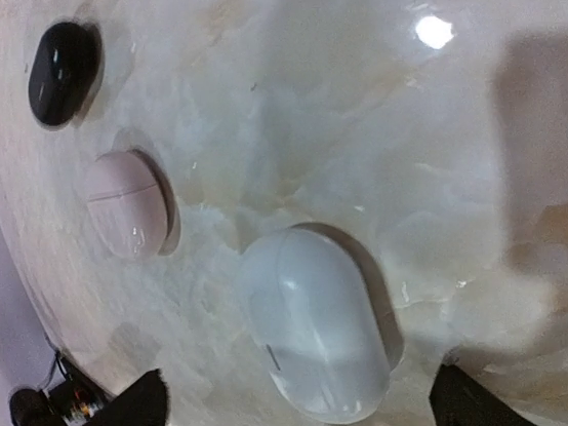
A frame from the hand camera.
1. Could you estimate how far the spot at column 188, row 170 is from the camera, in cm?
about 12.6 cm
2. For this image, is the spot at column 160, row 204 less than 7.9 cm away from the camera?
no
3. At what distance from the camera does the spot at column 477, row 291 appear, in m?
about 0.080 m
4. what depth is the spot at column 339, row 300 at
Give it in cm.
about 9.0 cm
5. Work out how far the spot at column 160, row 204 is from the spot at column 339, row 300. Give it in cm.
about 8.3 cm
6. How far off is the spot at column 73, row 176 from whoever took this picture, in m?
about 0.194 m
